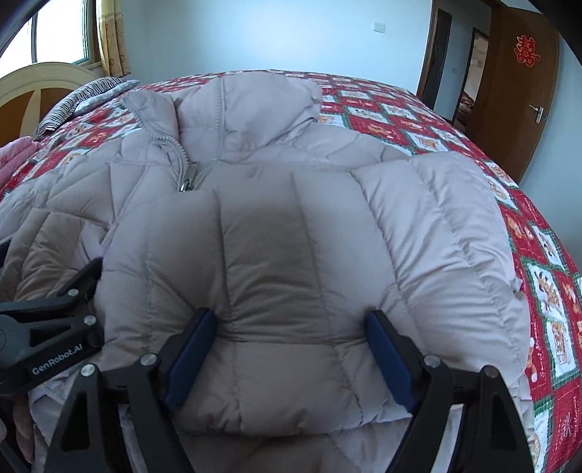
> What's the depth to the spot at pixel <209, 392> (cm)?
Roughly 7.4 centimeters.
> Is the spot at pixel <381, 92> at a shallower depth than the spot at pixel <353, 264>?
No.
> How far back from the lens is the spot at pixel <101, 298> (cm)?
Roughly 9.2 centimeters.
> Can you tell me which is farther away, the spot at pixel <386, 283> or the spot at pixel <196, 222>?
The spot at pixel <196, 222>.
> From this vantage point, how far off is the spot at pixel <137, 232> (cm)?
Roughly 12.2 centimeters.
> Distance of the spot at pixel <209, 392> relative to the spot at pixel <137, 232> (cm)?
Roughly 10.3 centimeters.
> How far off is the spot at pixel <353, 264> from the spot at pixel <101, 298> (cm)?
Roughly 13.7 centimeters.
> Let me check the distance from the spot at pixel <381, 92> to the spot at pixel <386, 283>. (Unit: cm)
Roughly 76.9 centimeters.
